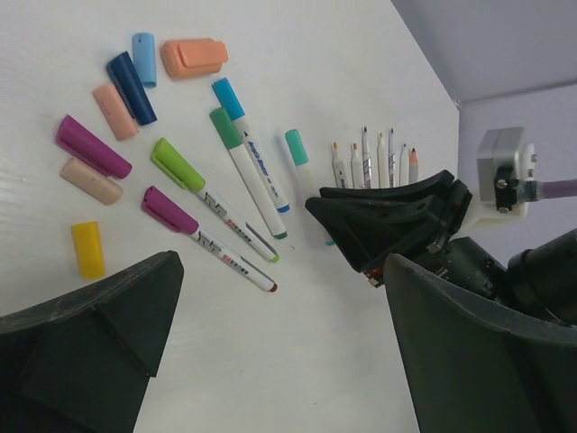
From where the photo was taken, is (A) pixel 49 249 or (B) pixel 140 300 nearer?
(B) pixel 140 300

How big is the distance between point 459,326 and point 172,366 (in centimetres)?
20.8

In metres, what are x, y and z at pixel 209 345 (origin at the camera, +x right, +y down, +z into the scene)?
(-0.061, 0.092, 0.260)

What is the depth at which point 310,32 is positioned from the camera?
0.364 meters

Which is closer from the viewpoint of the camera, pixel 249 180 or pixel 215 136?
pixel 215 136

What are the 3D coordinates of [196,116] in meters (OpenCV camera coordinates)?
(-0.069, -0.074, 0.253)

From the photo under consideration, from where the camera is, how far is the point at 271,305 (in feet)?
1.030

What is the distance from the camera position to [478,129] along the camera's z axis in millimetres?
867

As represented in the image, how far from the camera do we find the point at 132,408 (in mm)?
108

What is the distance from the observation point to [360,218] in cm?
29.4

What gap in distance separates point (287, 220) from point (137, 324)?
229 millimetres

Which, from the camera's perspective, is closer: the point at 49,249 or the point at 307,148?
the point at 49,249

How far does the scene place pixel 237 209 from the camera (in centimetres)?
28.3

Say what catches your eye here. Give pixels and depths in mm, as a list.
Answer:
- fat orange cap (194, 57): 231 mm
- table (379, 54): 494 mm

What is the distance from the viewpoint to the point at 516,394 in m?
0.062

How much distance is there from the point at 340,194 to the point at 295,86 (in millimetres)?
116

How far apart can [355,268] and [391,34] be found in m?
0.397

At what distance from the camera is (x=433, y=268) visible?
268 mm
